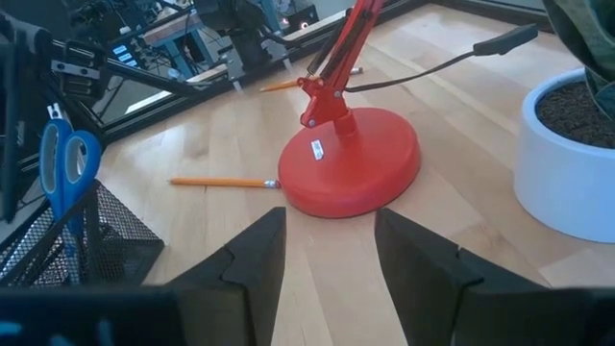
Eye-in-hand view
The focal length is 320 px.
(1) If a tag for the gripper must sit beside it facing the blue-handled scissors at [67, 181], should it go on the gripper's right or left side?
Solution: left
(2) If this shot were printed on clear film and looked at from the back, would the orange pencil at [197, 182] appear on the right or left of the blue-handled scissors at [67, 181]?
Solution: left
(3) If you ran a tape measure from the lens to each object, which of the blue-handled scissors at [67, 181] or the orange pencil at [197, 182] would give the smaller reading?
Solution: the blue-handled scissors
(4) Would the orange pencil at [197, 182] survive a crop that discards everything to the left of the gripper?
Solution: no
